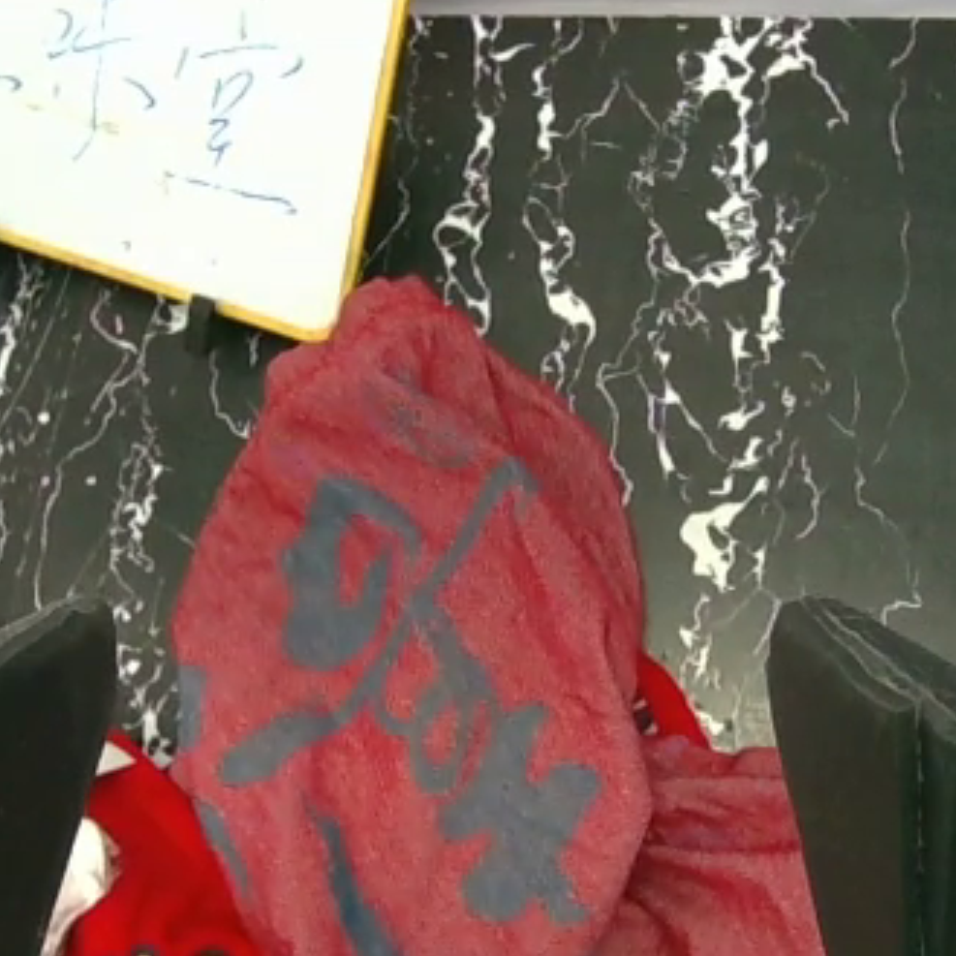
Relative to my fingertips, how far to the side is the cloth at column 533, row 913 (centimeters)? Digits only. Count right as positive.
2.1
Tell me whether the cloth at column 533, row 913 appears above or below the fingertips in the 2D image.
Below
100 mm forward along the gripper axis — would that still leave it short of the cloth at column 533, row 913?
No
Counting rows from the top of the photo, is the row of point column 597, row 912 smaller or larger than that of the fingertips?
Larger
